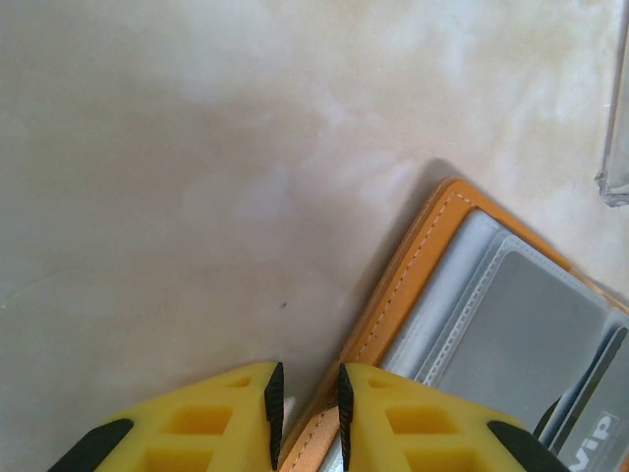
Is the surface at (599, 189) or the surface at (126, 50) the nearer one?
The surface at (126, 50), by the look of it.
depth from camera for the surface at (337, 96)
It's roughly 80 millimeters from the lens.
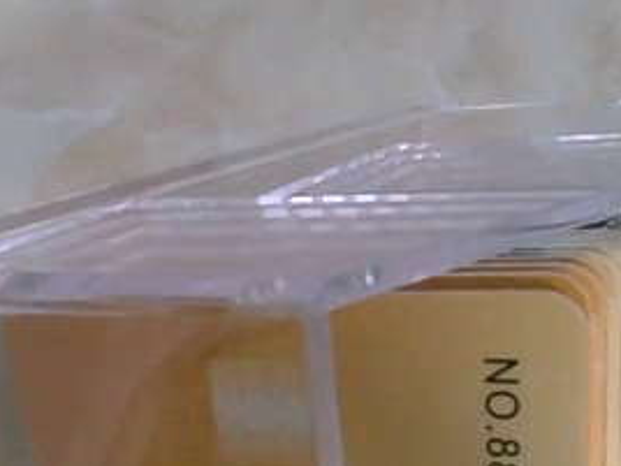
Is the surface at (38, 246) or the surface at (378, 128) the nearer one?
The surface at (38, 246), by the look of it.
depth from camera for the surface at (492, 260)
It's roughly 78 millimeters from the lens.
